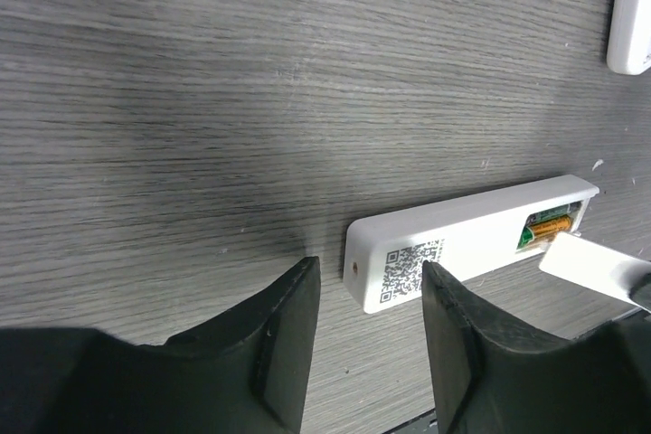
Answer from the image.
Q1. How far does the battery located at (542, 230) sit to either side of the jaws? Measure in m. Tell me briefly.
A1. Best guess: 0.089 m to the right.

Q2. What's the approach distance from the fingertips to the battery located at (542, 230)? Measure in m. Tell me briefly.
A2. About 0.042 m, forward only.

